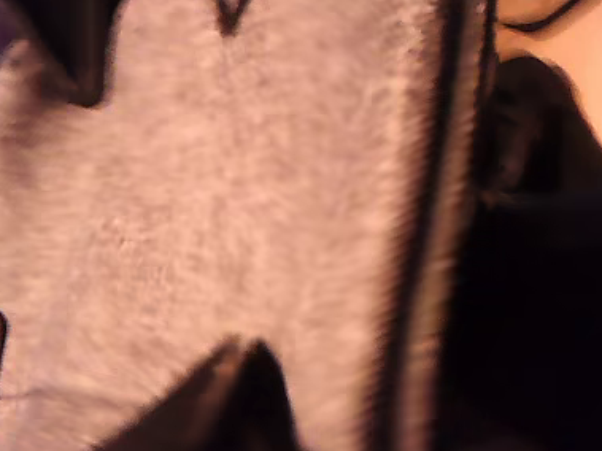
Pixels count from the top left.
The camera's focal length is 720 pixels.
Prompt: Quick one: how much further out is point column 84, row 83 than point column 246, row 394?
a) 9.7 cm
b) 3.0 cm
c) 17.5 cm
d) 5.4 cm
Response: d

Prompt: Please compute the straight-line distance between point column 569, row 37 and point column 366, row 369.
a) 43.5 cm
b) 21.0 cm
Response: a

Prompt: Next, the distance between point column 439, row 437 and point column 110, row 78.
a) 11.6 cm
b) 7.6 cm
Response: a

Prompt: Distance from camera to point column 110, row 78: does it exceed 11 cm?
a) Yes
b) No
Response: a

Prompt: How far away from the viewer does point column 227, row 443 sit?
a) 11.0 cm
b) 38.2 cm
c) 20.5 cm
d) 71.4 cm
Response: a

